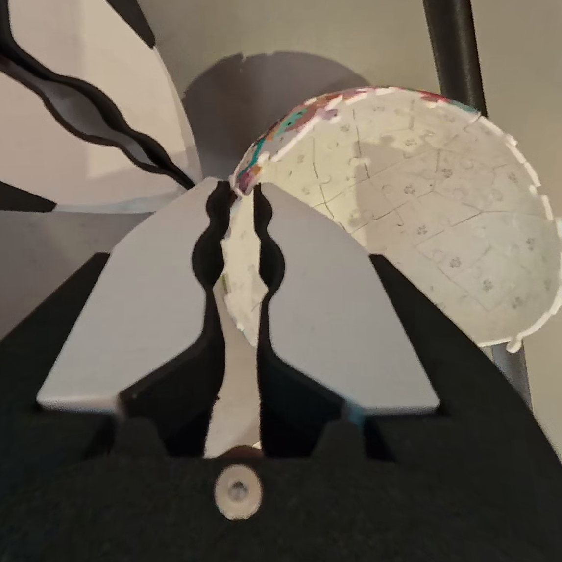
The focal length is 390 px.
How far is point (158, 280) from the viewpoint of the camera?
0.279 ft

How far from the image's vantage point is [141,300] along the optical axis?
0.263 ft

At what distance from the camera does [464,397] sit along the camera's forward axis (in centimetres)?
7.2

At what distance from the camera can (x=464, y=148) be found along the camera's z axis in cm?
15.4

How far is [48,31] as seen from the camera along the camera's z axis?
0.293ft

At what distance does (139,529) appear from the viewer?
5.0 cm

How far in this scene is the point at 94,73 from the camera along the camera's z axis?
0.101m

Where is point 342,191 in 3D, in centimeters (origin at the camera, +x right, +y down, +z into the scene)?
(3.2, -5.1, 21.2)

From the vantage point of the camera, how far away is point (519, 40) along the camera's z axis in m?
0.203

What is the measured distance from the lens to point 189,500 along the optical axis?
0.052 meters

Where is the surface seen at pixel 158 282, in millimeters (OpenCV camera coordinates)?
(-27, 0, 84)

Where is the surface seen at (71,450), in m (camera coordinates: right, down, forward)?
(-0.031, 0.023, 0.059)
